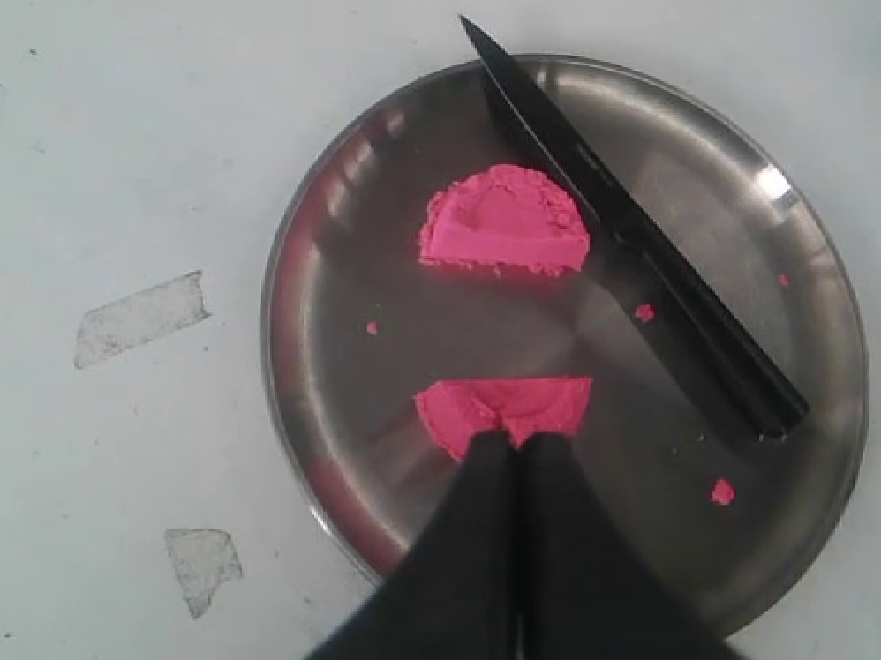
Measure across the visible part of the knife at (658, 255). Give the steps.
Real size: about 22.2 cm
Edge pixels: (490, 35), (790, 428)
Apparent size = sqrt((790 - 490)^2 + (428 - 35)^2) = 494 px
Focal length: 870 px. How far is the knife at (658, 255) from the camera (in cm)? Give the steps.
Depth = focal length * real size / apparent size = 870 * 22.2 / 494 = 39.1 cm
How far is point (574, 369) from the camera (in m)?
0.370
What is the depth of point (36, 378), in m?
0.321
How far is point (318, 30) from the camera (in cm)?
40.1
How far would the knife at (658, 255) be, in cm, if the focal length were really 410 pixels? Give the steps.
Depth = focal length * real size / apparent size = 410 * 22.2 / 494 = 18.4 cm
